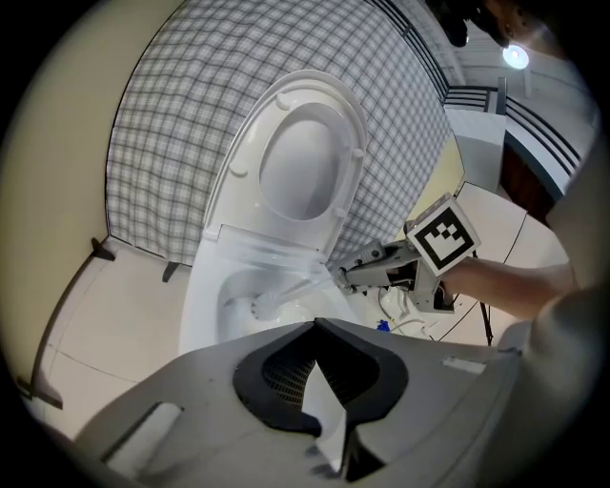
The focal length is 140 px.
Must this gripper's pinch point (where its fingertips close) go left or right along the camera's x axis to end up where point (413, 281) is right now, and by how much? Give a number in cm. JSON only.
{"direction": "right", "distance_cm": 14.1}

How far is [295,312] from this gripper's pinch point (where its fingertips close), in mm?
349

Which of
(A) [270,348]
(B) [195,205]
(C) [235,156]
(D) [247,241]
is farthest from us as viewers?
(B) [195,205]

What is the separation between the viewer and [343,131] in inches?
13.28

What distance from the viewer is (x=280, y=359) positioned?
60 millimetres

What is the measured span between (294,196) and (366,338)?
0.391m

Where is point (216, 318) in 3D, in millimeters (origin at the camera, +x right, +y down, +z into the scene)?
(-135, 109, 180)

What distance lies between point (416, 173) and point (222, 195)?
118.8cm

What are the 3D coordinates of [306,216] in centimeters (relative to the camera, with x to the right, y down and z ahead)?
(-0.3, -8.5, 42.3)

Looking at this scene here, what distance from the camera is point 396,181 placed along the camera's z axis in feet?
2.600

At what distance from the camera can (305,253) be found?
43.5 cm

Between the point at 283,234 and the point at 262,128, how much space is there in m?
0.265

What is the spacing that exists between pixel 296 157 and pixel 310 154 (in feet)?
0.136

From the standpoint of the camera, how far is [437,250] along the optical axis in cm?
12.9

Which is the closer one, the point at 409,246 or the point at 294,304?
the point at 409,246

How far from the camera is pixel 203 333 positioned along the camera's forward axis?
0.150 metres

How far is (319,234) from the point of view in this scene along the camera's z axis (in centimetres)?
44.3

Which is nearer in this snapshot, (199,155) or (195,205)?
(199,155)

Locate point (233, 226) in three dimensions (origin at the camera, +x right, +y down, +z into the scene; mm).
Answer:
(-180, -47, 328)

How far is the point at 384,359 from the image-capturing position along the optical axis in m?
0.047

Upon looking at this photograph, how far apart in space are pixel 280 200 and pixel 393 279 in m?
0.333

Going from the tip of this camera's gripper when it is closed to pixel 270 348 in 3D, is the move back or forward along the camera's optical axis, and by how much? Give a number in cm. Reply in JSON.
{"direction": "back", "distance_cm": 4.8}

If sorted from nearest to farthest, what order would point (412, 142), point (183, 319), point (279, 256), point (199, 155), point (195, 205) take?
1. point (183, 319)
2. point (279, 256)
3. point (199, 155)
4. point (195, 205)
5. point (412, 142)

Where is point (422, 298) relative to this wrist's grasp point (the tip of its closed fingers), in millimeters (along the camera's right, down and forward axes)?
(158, 24, 59)

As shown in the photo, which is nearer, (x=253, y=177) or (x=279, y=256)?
(x=253, y=177)

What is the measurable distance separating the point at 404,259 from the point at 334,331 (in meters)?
0.141

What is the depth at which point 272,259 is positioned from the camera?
357 mm
